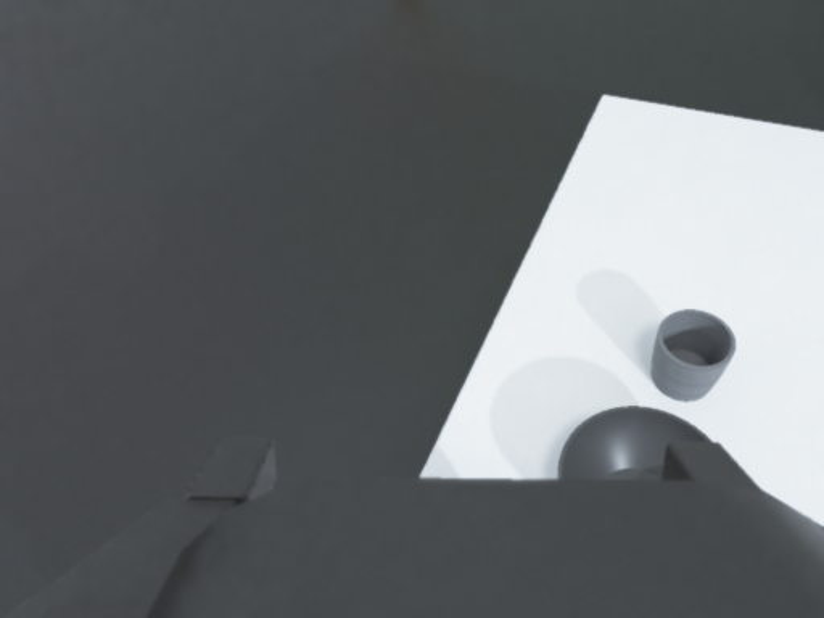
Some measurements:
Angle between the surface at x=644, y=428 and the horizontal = 58 deg
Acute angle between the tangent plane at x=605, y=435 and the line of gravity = 34 deg
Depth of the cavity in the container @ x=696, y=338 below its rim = 4.4 cm
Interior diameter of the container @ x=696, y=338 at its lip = 4.6 cm
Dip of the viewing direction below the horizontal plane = 52 deg
